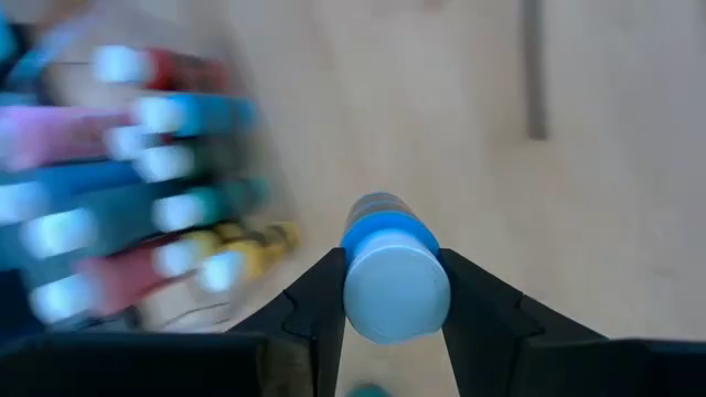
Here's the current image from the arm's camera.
How far back is the blue paint bottle near 394,270 relative to the surface at 319,363, as seen by the camera, in centimeters? Just the number. -> 2.1
